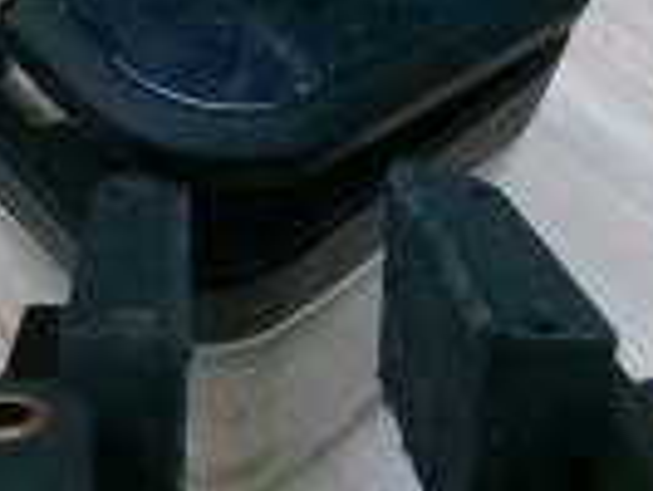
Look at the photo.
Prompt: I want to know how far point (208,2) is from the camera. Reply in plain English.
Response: In camera coordinates, point (208,2) has a depth of 11.9 cm.

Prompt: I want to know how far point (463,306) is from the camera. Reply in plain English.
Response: In camera coordinates, point (463,306) has a depth of 8.0 cm.

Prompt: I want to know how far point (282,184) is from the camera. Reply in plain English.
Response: In camera coordinates, point (282,184) has a depth of 10.9 cm.

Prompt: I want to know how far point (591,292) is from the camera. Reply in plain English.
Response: In camera coordinates, point (591,292) has a depth of 21.4 cm.

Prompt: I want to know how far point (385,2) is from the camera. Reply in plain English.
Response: In camera coordinates, point (385,2) has a depth of 12.2 cm.

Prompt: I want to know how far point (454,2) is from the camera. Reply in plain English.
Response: In camera coordinates, point (454,2) has a depth of 12.4 cm.

